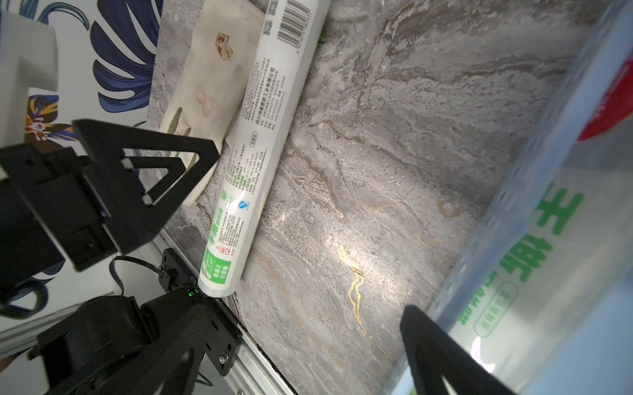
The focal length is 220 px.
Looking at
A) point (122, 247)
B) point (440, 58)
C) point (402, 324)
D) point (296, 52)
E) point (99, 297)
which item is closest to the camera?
point (402, 324)

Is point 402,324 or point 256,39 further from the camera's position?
point 256,39

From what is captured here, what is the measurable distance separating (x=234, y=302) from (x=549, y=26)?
363 millimetres

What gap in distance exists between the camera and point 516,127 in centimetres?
13.6

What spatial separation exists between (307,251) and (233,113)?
0.561 ft

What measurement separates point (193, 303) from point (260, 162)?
8.64 inches

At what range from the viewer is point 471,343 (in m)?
0.156

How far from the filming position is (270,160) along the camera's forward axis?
0.710 feet

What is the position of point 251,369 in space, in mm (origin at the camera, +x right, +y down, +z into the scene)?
(-73, 208, 282)

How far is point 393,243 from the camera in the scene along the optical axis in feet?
0.588

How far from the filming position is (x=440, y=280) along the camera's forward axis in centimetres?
16.3

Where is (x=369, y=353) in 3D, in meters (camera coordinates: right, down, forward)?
(0.054, 0.132, 0.196)

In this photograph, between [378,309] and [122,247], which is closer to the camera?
[122,247]

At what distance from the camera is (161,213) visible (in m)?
0.145

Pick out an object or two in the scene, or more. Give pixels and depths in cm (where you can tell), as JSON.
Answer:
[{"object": "basket wall", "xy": [534, 178]}, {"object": "loose roll", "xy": [253, 154], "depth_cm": 21.0}]

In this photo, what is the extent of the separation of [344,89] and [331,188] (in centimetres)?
8.2

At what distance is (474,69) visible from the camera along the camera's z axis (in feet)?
0.476

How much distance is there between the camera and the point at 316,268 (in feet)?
0.722
